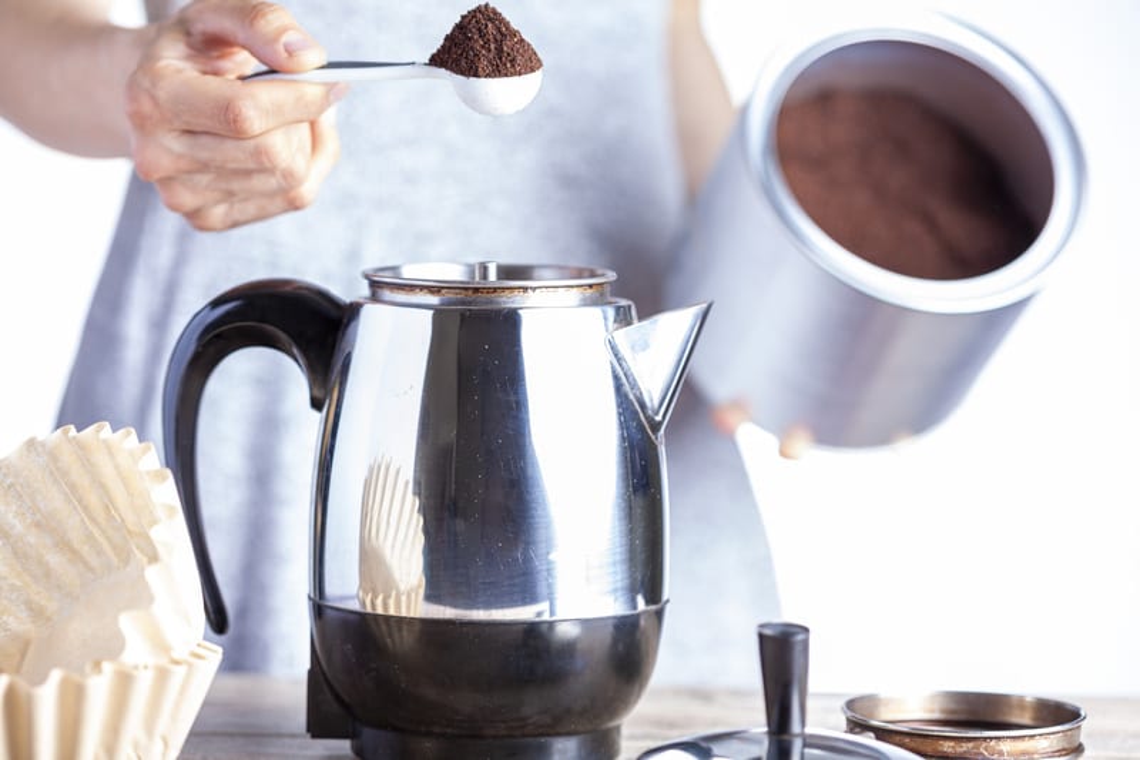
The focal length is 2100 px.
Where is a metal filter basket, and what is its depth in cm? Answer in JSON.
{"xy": [969, 723], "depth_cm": 80.1}
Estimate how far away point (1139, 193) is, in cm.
125.6
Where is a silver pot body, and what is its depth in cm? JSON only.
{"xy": [468, 498], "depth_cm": 76.1}
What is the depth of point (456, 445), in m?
0.763
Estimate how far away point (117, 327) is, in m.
1.182
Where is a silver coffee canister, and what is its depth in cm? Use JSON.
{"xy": [845, 301], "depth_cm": 94.4}
